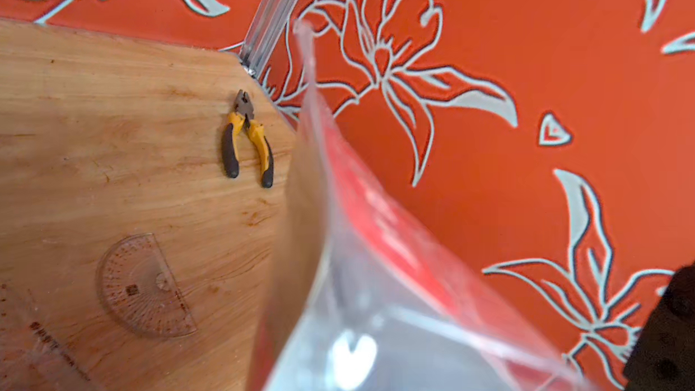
Which one is closer to the lens, the set square or the protractor, in this image? Reply in plain English. The set square.
What would a ruler say the protractor is, lengthwise? No need to be exact. Reply in plain English. Somewhere around 3 in.
